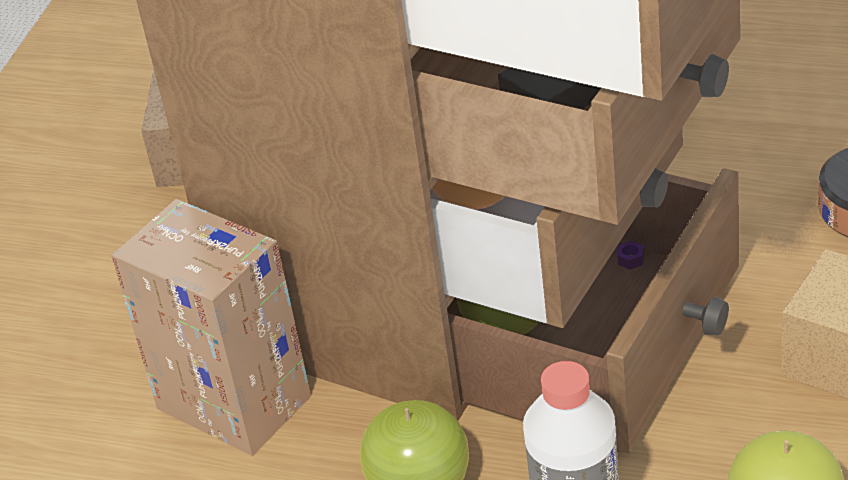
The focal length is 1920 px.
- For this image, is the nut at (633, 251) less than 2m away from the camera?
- Yes
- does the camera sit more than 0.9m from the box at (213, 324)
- Yes
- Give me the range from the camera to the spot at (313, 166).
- Somewhere near 1.27m.
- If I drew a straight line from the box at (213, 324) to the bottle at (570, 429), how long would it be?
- Somewhere around 0.25m.
